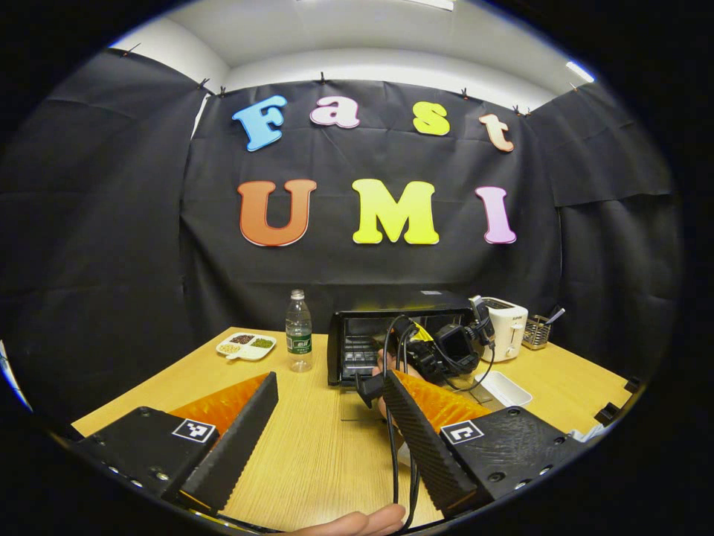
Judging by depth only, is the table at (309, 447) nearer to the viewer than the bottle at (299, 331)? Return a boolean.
True
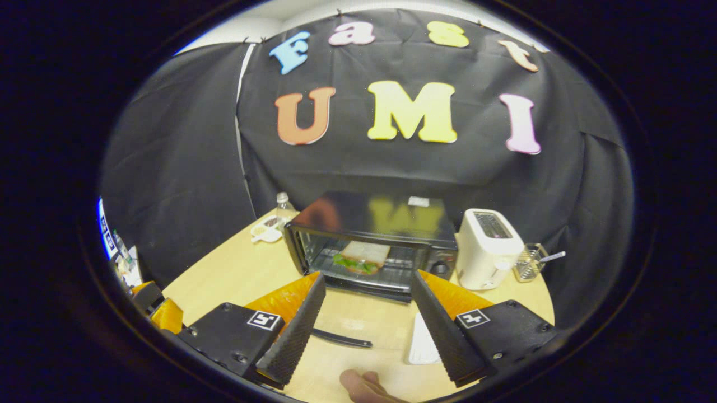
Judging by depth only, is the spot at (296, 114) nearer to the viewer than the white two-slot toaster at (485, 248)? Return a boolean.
False
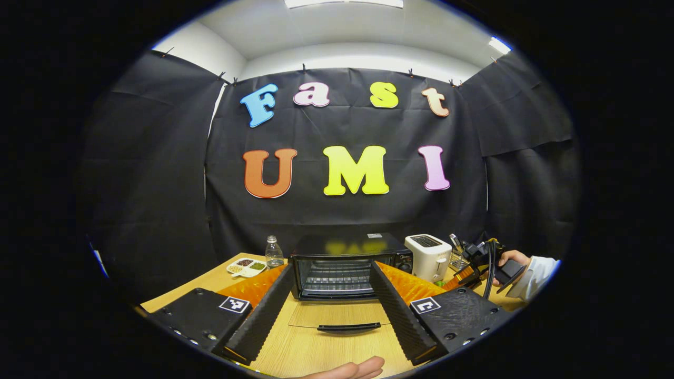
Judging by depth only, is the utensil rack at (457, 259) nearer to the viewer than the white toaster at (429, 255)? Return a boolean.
False
